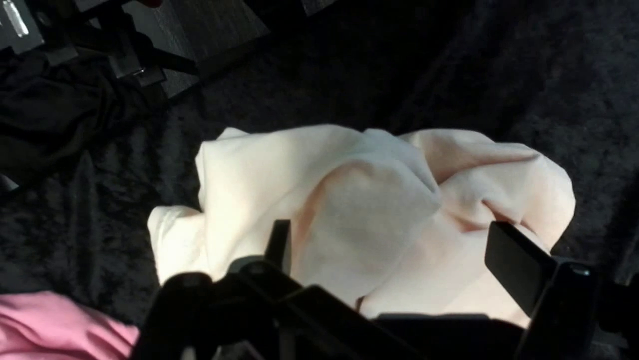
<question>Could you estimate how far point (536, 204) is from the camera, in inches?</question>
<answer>8.7 in</answer>
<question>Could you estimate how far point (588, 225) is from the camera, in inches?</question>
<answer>9.8 in</answer>
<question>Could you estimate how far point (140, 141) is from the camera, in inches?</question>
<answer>9.9 in</answer>
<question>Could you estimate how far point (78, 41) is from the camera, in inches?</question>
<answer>9.6 in</answer>
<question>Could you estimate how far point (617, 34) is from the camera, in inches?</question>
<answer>8.6 in</answer>
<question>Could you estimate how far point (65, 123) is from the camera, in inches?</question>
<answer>42.4 in</answer>
